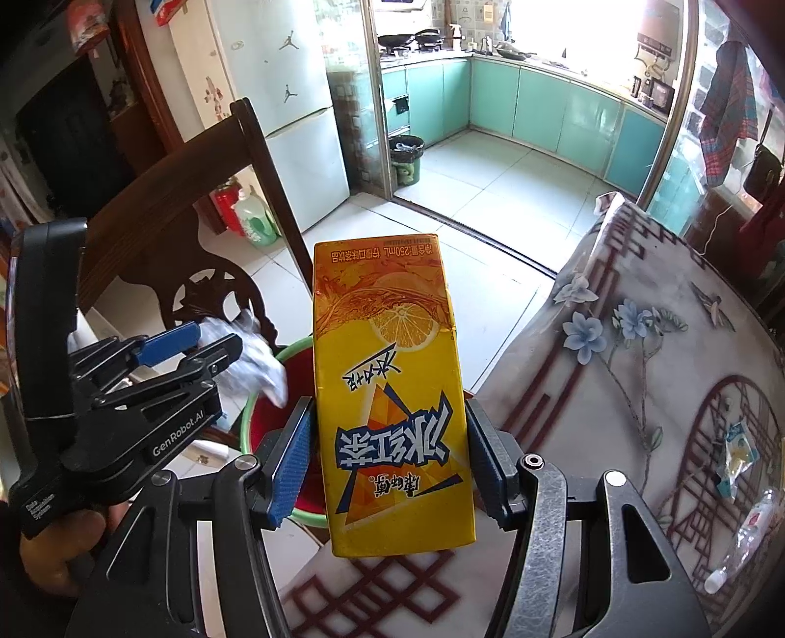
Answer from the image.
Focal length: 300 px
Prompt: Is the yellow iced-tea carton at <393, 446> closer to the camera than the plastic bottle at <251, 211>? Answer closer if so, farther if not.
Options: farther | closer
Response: closer

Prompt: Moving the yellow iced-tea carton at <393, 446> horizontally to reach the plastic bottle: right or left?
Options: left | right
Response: left

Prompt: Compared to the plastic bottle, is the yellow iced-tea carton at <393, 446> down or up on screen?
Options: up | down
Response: down

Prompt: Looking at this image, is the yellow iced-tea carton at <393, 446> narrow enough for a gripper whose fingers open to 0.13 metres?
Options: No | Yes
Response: Yes

